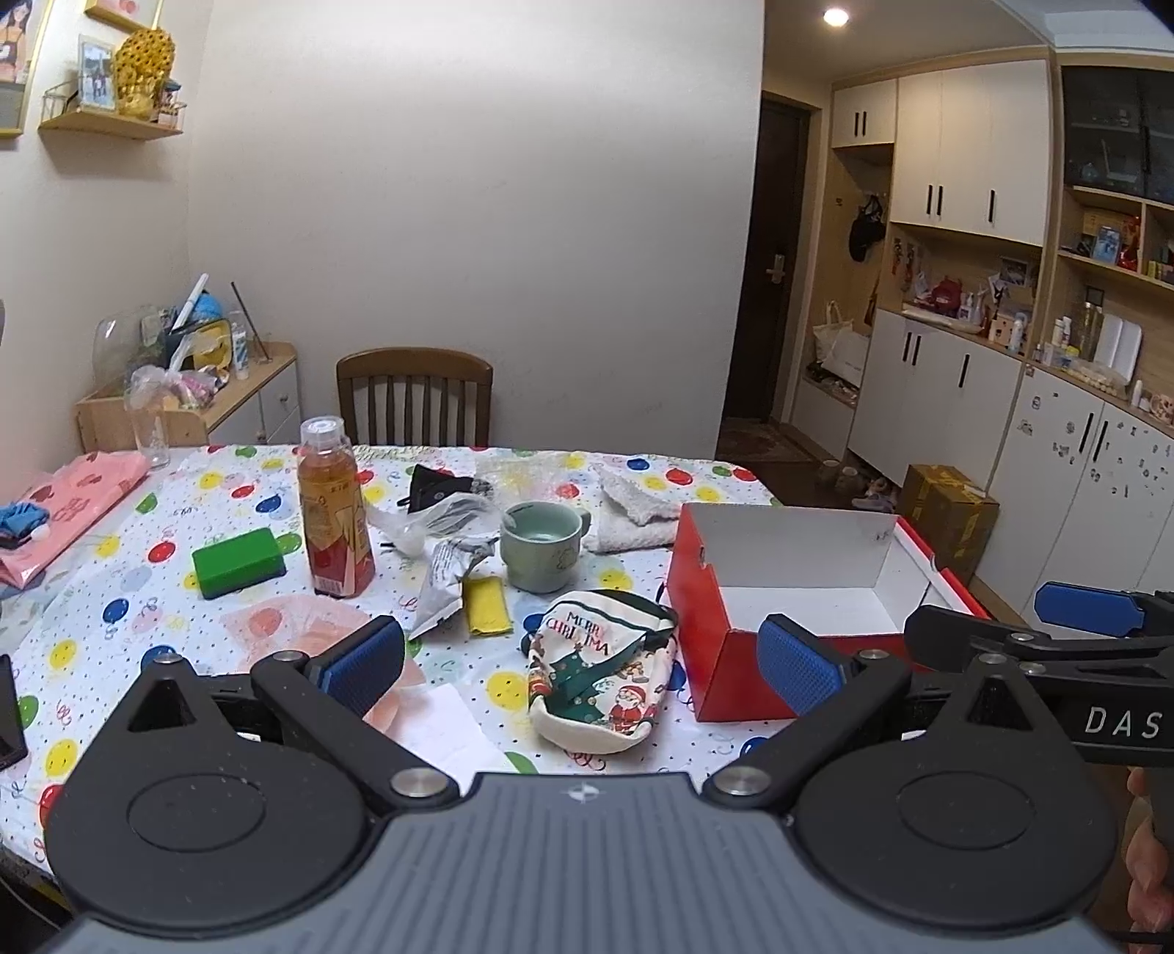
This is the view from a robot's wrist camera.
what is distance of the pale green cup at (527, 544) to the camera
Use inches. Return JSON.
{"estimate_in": 21.7}

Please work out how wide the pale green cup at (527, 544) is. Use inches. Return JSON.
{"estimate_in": 3.3}

